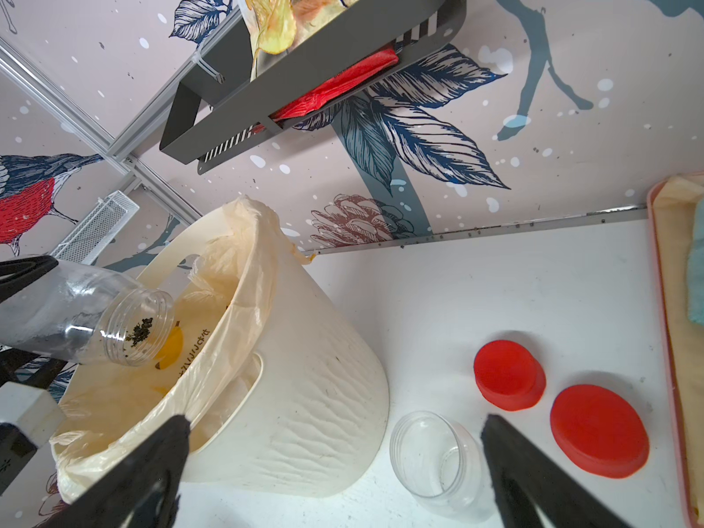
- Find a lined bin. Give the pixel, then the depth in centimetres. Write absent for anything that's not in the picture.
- (297,412), 27.2 cm
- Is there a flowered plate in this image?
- Nope
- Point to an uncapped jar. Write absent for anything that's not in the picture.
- (92,315)
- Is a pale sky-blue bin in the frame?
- Nope
